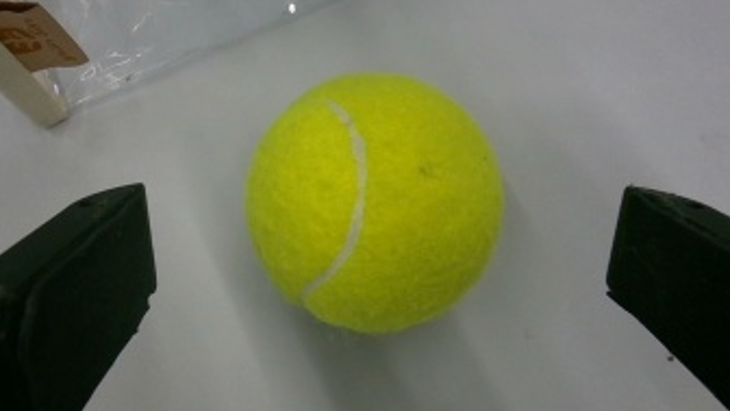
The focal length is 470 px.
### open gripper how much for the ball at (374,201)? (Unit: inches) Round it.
Approximately 2 inches.

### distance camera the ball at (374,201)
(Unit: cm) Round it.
Approximately 9 centimetres.

